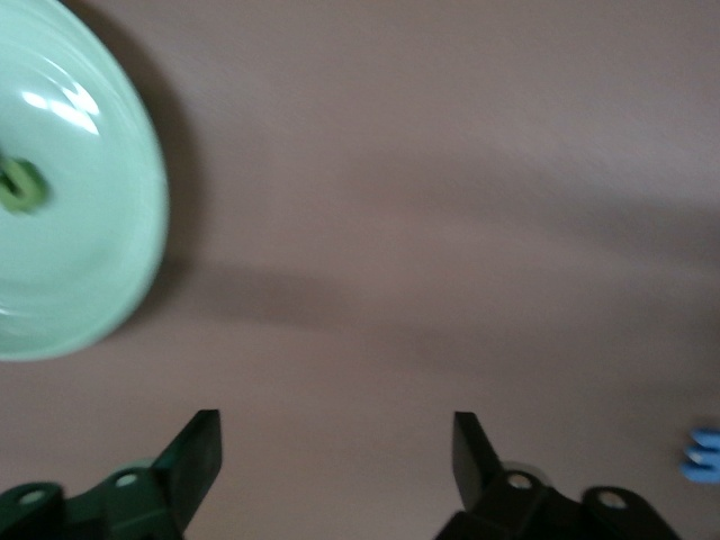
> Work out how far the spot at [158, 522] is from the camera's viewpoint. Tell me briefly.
Around 0.085 m.
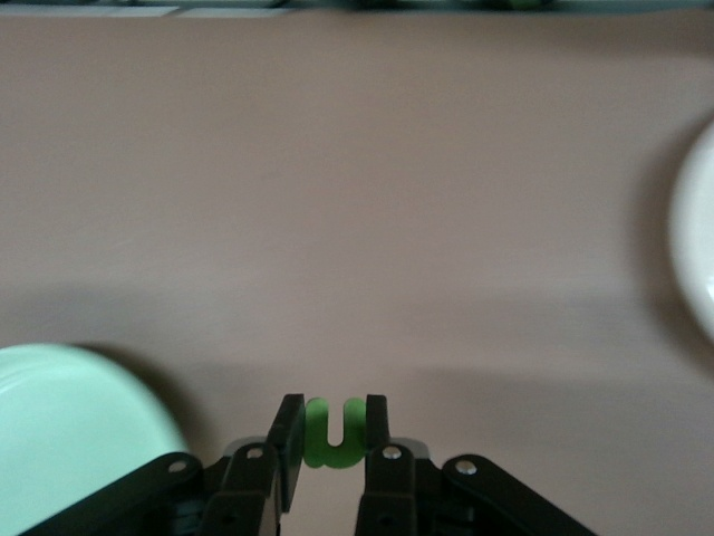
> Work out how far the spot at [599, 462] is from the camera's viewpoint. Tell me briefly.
Around 0.265 m.
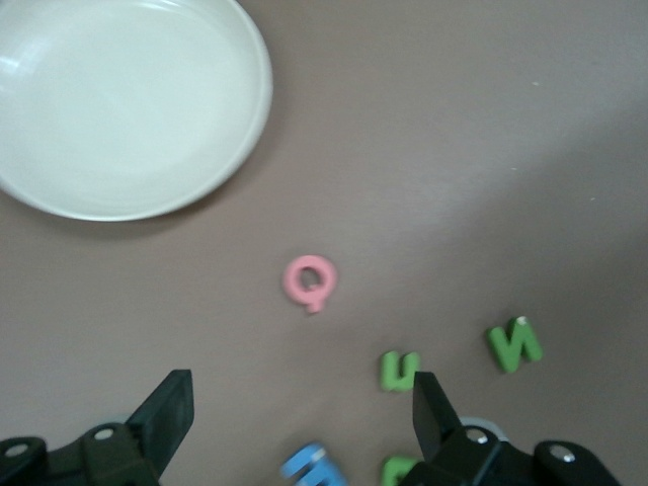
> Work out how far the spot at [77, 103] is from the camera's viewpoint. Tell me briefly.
Around 0.273 m.
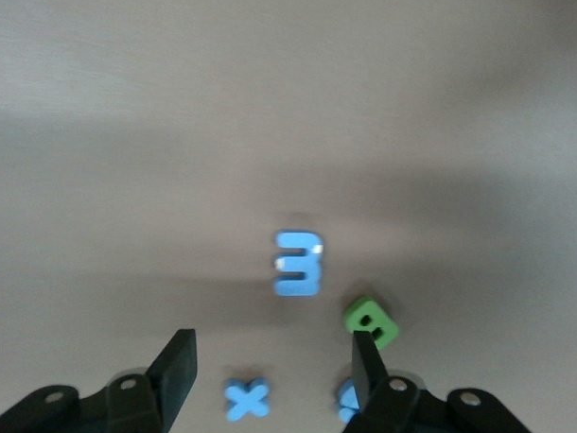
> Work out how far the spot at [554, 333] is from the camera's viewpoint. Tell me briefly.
Around 0.240 m.
